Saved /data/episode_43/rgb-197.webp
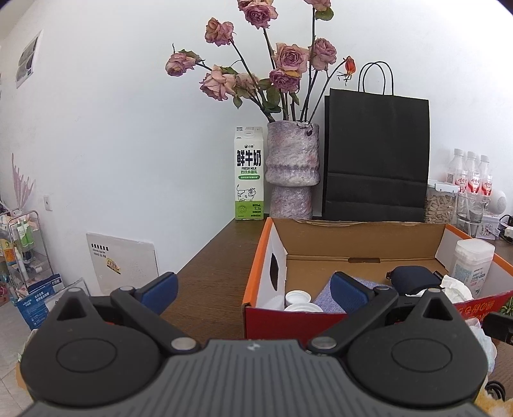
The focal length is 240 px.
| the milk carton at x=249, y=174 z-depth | 573 mm |
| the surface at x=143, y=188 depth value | 774 mm |
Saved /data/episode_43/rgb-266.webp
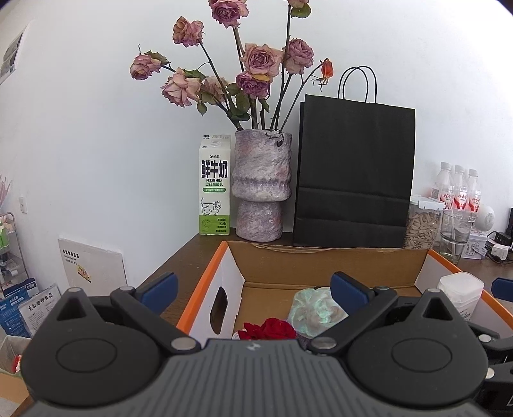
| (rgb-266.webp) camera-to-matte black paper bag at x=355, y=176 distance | 461 mm |
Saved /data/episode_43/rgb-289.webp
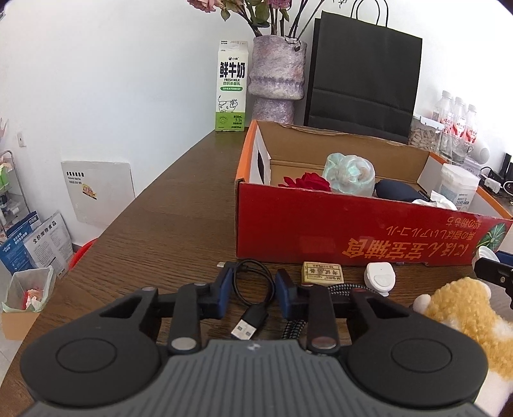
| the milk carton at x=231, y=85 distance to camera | 500 mm |
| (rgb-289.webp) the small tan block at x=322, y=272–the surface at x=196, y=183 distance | 209 mm |
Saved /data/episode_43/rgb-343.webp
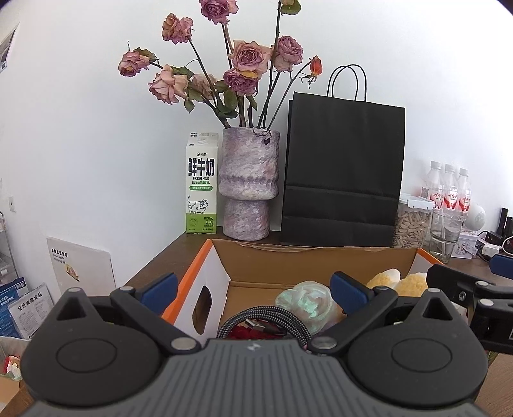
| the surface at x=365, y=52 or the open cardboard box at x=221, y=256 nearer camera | the open cardboard box at x=221, y=256 |
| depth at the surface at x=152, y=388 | 39 mm |
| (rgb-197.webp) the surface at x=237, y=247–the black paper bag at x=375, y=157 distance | 360 mm |
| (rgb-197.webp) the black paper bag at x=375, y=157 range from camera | 482 mm |
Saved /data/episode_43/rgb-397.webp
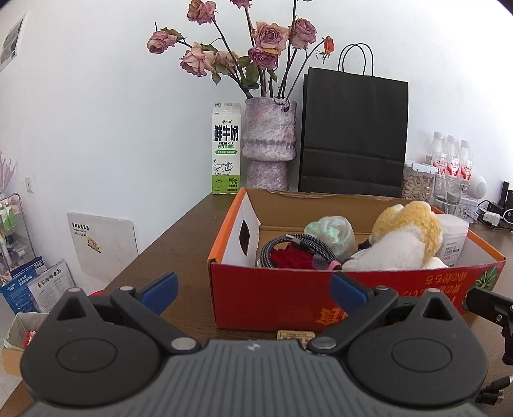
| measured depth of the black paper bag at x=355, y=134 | 495 mm |
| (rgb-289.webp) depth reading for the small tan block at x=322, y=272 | 173 mm |
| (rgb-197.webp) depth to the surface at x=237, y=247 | 445 mm |
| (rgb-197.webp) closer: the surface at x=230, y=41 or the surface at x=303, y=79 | the surface at x=230, y=41 |
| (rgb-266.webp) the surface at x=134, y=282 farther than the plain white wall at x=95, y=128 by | 118 mm |
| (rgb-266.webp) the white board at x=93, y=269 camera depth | 795 mm |
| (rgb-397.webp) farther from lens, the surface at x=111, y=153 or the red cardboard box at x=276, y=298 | the surface at x=111, y=153 |
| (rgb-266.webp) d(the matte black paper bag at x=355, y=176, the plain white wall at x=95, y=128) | 807 mm |
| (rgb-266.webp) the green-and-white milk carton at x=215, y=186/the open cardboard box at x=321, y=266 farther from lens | the green-and-white milk carton |
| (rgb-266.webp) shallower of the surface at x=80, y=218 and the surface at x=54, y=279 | the surface at x=80, y=218 |
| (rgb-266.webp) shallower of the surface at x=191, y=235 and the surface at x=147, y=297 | the surface at x=147, y=297 |
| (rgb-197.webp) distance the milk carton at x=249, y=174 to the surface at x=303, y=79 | 282 mm |
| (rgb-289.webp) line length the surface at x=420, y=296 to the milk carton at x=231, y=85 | 541 mm |
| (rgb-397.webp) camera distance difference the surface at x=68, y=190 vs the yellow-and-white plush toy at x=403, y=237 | 633 mm |
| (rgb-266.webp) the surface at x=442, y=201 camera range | 456 mm |
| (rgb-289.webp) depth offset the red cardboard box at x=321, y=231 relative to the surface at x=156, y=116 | -487 mm |
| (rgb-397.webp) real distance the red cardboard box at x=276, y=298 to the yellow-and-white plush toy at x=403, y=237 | 128 mm |
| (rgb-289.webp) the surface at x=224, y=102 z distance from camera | 521 mm |
